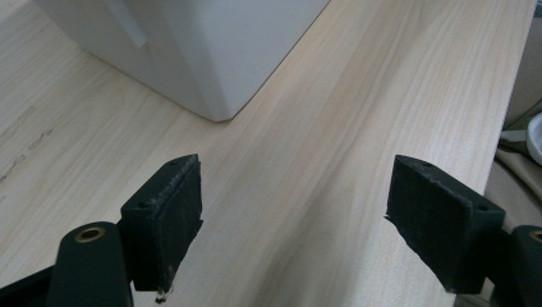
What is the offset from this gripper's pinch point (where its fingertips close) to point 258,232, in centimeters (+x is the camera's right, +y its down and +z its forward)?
(-1.7, 3.7, 4.4)

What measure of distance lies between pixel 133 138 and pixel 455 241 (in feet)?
0.602

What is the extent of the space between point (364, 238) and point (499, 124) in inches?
4.67

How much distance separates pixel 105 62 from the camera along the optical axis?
213 mm

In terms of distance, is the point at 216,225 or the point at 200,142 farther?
the point at 200,142

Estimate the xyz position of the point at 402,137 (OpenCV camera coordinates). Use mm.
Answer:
(84, -11, 177)

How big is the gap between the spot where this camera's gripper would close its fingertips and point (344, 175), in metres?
0.066

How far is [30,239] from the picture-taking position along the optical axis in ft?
0.531

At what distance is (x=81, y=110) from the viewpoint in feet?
0.644

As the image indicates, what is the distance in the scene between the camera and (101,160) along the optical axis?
18.0cm

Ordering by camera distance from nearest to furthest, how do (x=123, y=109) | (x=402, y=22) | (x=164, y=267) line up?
1. (x=164, y=267)
2. (x=123, y=109)
3. (x=402, y=22)

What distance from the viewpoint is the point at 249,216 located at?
0.161m

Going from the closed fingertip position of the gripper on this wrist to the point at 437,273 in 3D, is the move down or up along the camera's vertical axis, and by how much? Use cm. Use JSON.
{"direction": "down", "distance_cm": 2.7}

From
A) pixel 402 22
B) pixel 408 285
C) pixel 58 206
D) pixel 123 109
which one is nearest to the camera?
pixel 408 285

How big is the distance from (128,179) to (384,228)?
0.513ft

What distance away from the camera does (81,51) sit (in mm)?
219

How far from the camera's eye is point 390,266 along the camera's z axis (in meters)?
0.147

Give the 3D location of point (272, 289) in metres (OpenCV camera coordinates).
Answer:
(0.001, 0.071, 0.145)

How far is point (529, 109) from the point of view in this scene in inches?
11.41

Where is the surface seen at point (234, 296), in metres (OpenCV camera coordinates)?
(-0.019, 0.075, 0.145)

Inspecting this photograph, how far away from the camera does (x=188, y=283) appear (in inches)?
5.85

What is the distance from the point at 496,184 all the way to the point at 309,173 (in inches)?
7.37

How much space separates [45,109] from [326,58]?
0.208 meters

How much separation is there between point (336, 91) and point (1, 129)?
23.6 centimetres

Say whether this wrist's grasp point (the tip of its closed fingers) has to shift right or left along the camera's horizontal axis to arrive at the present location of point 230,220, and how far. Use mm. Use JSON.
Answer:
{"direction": "left", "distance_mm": 33}

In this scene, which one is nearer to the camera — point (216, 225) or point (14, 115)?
point (216, 225)

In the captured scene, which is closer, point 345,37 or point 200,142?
point 200,142
